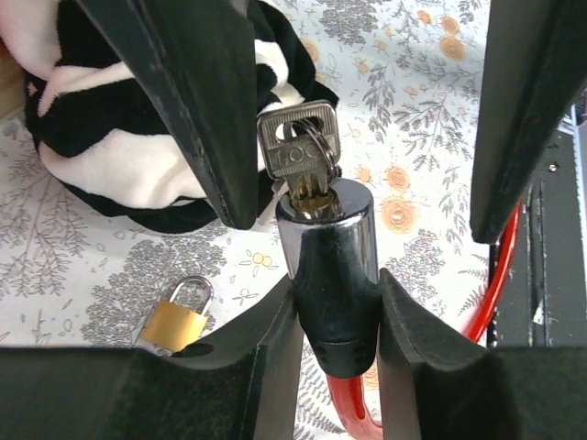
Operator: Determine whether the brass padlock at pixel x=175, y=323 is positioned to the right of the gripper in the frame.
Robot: No.
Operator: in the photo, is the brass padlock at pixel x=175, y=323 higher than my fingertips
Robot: No.
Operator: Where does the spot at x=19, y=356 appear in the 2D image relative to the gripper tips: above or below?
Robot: Below.
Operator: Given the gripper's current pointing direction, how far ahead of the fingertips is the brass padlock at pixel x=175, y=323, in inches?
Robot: ~1.9 inches.
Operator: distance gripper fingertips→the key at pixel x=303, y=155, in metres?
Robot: ~0.066 metres.
